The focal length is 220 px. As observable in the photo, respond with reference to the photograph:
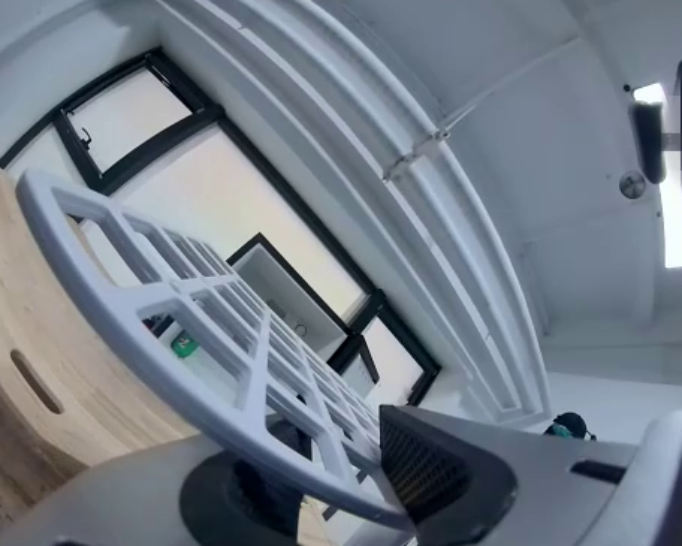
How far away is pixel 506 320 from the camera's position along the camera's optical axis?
1.256 metres

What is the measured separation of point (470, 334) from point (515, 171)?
1438 mm

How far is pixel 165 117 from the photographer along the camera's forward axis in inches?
41.85

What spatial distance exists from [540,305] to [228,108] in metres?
3.430

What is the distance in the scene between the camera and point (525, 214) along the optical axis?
1.738 meters

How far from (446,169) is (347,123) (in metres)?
0.528

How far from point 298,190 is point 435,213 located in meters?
0.817

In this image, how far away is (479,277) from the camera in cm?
117.0

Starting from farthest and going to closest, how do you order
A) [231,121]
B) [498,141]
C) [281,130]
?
[498,141]
[231,121]
[281,130]

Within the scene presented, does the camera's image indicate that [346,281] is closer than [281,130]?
No

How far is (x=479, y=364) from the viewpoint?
1.602m

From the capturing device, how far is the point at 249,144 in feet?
4.217

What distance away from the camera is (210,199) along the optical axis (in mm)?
1181

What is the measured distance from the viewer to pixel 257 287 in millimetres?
756

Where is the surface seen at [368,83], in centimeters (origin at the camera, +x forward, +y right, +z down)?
(79.7, 11.6, -79.8)

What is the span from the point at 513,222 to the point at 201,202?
8.415 ft

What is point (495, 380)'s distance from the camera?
1.640m

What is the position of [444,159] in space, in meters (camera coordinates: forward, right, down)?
(0.858, 0.435, -0.484)

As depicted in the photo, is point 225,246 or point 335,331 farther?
point 225,246

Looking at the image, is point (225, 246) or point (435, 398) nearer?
point (225, 246)

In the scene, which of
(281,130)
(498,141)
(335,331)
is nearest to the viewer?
(335,331)

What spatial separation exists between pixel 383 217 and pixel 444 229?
37.7 centimetres

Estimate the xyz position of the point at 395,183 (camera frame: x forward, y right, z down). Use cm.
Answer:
(110.1, 27.7, -46.0)
